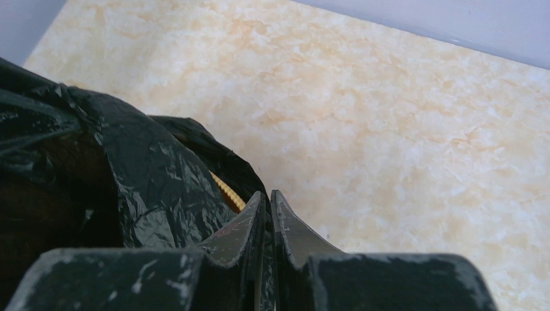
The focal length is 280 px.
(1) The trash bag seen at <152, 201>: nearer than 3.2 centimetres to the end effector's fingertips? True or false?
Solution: False.
